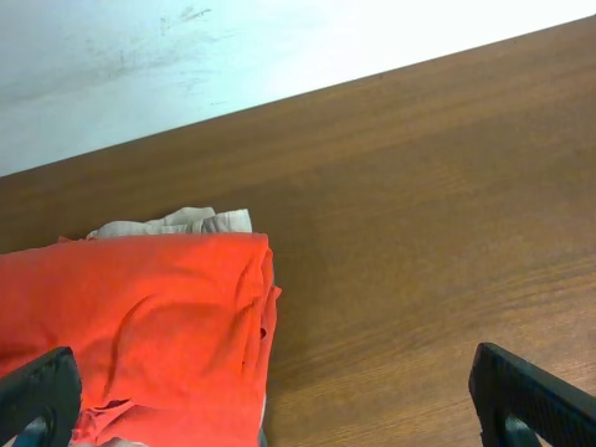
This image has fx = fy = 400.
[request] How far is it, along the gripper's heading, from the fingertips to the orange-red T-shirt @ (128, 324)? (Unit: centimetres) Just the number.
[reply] 18.5
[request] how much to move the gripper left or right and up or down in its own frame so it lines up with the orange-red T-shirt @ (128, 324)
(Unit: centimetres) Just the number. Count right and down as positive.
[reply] [-12.1, 14.4]
